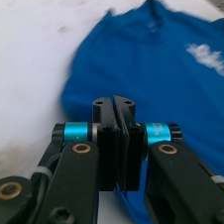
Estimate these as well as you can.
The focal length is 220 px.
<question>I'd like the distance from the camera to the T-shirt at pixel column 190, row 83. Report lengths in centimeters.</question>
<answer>I'd say 27.9cm.</answer>
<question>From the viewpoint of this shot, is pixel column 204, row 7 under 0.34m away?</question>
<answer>nope</answer>
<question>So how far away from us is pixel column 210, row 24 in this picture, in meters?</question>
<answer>That's 0.444m.</answer>
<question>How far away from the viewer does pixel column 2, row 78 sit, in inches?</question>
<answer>It's 6.2in away.</answer>
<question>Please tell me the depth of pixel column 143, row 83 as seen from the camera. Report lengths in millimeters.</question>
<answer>I'd say 231mm.</answer>
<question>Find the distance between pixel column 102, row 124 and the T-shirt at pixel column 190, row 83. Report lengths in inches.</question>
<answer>I get 8.5in.</answer>
